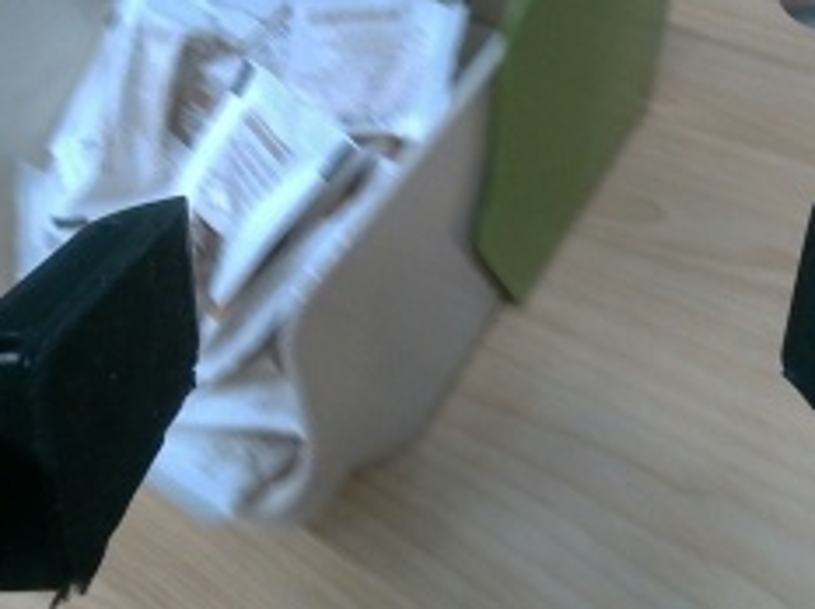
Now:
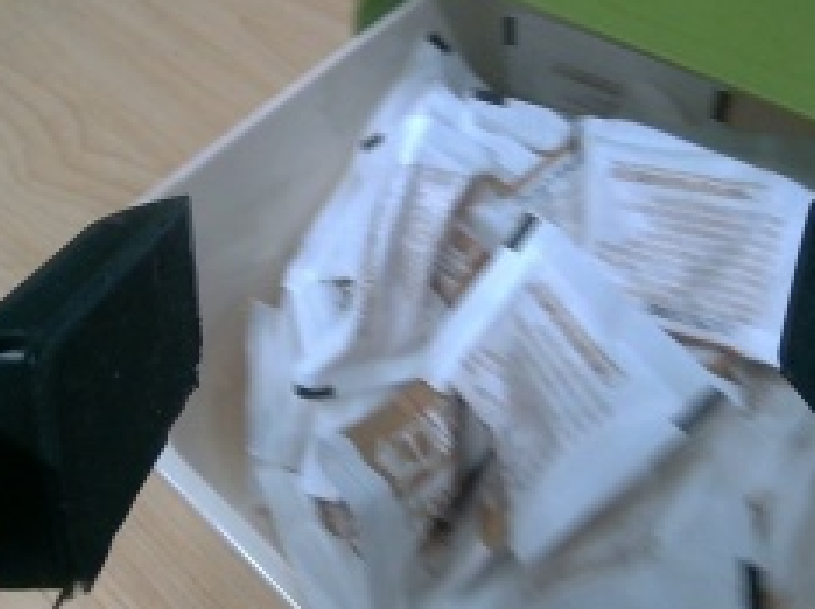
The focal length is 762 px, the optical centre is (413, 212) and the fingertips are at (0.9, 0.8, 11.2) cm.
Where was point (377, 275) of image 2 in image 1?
[114, 120]
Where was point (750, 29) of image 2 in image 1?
out of view
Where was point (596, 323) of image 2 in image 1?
[285, 129]
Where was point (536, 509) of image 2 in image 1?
[229, 263]
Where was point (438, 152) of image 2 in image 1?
[157, 13]
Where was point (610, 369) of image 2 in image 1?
[285, 153]
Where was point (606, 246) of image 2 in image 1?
[305, 76]
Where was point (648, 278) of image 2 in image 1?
[338, 97]
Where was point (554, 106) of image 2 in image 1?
out of view
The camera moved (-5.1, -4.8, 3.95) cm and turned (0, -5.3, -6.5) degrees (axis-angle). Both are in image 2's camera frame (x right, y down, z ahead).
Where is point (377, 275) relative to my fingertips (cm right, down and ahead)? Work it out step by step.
Same point in image 1: (114, 120)
Lens distortion: small
Corrected for the turn = (114, 120) rotated by (0, 5.3, 6.5) degrees = (204, 94)
Parallax in y = 94 − 275 = -181 px
Pixels from centre = 94 − 212 = -118 px
Depth = (focal length × move down − pixels from centre × move ahead) ÷ parallax = (762 × (-4.8) − (-118) × 3.95) ÷ (-181) = (-3657.6 − (-466.1)) ÷ (-181) = -3191.5 ÷ (-181) = 17.6 cm
Right of the camera = (x − centre x) × depth ÷ focal length = (377 − 413) × 17.6 ÷ 762 = -0.8 cm
Down from the camera = (y − centre y) × depth ÷ focal length = (275 − 212) × 17.6 ÷ 762 = 1.5 cm
Offset = (right, down, depth) − fingertips = (-0.8, 1.5, 17.6) − (0.9, 0.8, 11.2) = (-1.7, 0.7, 6.4) cm
Between the fingers? no
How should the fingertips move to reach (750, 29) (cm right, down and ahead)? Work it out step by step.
Same point in image 1: out of view, so can't triangulate
Estimated depth ≈ 16.5 cm
Right of the camera = (x − centre x) × depth ÷ focal length = (750 − 413) × 16.5 ÷ 762 = 7.3 cm
Down from the camera = (y − centre y) × depth ÷ focal length = (29 − 212) × 16.5 ÷ 762 = -4.0 cm
Offset = (right, down, depth) − fingertips = (7.3, -4.0, 16.5) − (0.9, 0.8, 11.2) = (6.4, -4.8, 5.3) cm
Between the fingers? no
